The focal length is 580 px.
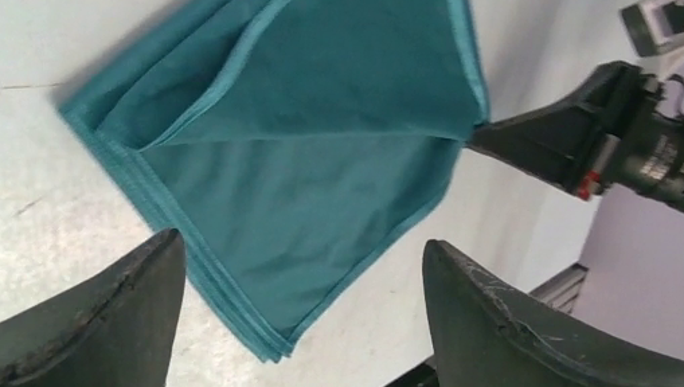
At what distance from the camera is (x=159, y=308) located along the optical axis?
0.406 feet

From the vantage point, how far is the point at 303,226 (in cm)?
35.6

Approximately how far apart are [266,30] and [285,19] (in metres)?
0.012

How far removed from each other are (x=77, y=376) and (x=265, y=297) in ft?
0.922

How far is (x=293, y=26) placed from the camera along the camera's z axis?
0.929ft

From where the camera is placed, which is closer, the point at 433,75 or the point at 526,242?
the point at 433,75

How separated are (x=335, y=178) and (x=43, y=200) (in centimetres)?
17.6

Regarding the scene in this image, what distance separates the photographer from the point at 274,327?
1.234ft

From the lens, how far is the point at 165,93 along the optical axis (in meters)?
0.249

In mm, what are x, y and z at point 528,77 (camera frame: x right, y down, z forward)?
(158, -99, 499)

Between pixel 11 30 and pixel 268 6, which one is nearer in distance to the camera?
pixel 11 30

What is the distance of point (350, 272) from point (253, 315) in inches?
3.31

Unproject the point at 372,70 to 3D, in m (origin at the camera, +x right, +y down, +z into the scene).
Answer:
(0.018, -0.073, 0.341)

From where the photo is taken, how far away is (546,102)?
54.6cm

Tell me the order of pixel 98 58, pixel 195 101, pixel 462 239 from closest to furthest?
pixel 98 58, pixel 195 101, pixel 462 239

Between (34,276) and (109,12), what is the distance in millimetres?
116

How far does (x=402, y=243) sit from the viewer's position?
0.459 m

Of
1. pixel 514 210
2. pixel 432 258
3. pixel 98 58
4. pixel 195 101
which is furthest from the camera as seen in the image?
pixel 514 210

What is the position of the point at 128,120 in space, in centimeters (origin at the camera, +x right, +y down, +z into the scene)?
(-9.1, -3.1, 23.9)

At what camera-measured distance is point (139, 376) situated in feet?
0.358

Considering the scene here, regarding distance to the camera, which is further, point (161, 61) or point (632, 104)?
point (632, 104)

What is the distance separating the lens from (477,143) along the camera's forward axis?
440 mm

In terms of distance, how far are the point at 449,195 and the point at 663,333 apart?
1.753 ft
